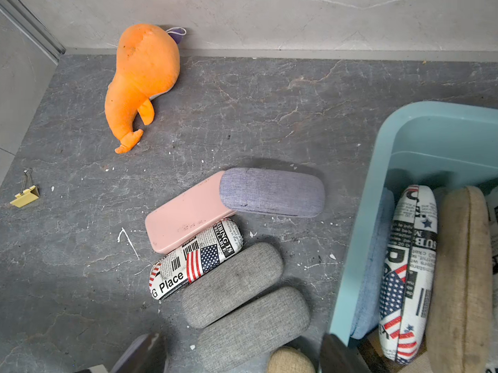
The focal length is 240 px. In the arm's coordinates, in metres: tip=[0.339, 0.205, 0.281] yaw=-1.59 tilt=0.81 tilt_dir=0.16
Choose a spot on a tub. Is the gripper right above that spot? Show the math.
Tub: pixel (469, 118)
Where the gripper would land: (280, 310)
Gap right in the picture ≈ 0.166 m
Gap up in the picture ≈ 0.144 m
Picture right, in the arm's axes = (cos(yaw), sin(yaw)) = (cos(-1.59), sin(-1.59)) = (-0.019, -1.000)
Picture up, in the arm's axes = (-sin(yaw), cos(yaw)) = (1.000, -0.019)
Move = gap right · picture right + gap up · picture up = 0.166 · (-0.019, -1.000) + 0.144 · (1.000, -0.019) = (0.141, -0.169) m
Goal = tip + move = (0.339, 0.205) + (0.141, -0.169) = (0.480, 0.036) m
Distance to move = √(0.141² + (-0.169)²) = 0.220 m
Lined up (within 0.02 m)? 0.220 ≥ 0.02, so no
